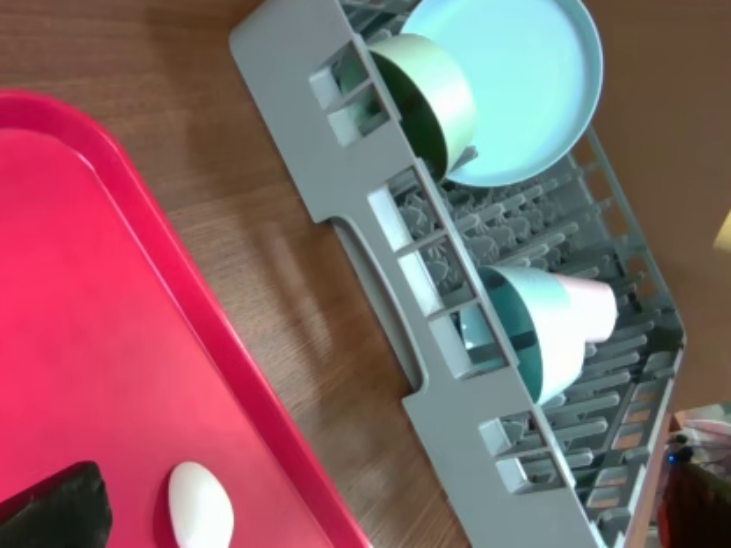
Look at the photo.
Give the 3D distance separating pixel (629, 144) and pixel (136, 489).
~737 mm
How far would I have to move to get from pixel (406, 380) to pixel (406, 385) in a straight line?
About 5 mm, straight-line.
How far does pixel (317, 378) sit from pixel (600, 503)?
About 261 mm apart.
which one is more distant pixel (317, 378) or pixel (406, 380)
Pixel (406, 380), by depth.
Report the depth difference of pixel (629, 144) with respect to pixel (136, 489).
487 mm more distance.
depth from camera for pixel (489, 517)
Maybe 426 mm.
